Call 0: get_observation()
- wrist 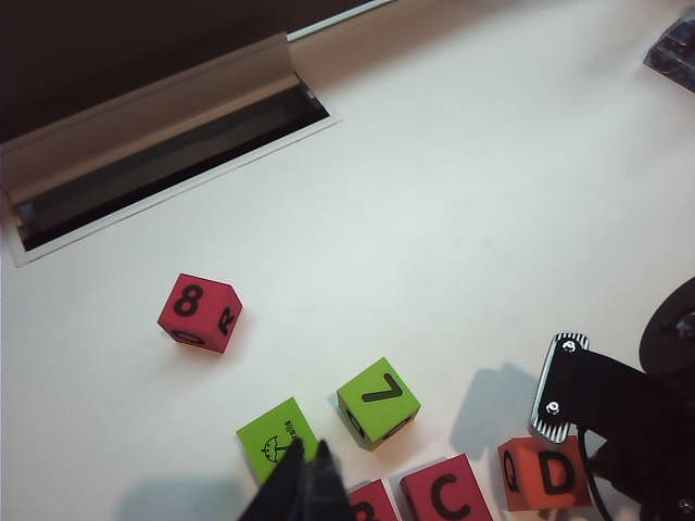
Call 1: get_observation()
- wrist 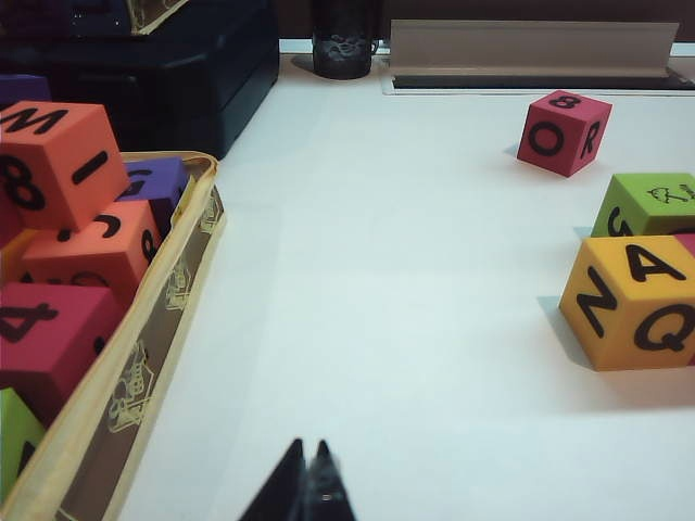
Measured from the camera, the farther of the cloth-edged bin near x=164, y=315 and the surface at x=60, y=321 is the cloth-edged bin near x=164, y=315.
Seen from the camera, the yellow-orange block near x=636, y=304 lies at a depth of 23.0 centimeters.
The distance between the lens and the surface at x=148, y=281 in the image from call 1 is 23.8 centimeters.
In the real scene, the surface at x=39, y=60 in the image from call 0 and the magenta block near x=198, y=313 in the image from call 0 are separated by 31.8 centimeters, point to point.
